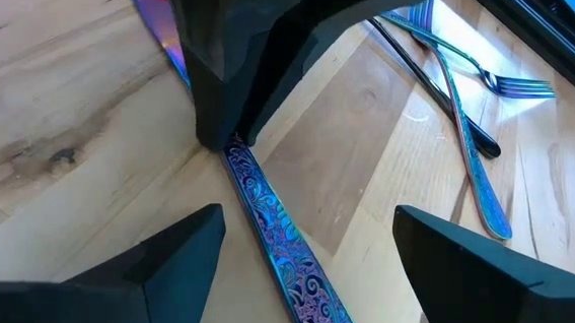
1. How close are the fingertips to the patterned handle, distance-wise in centimeters?
1.1 cm
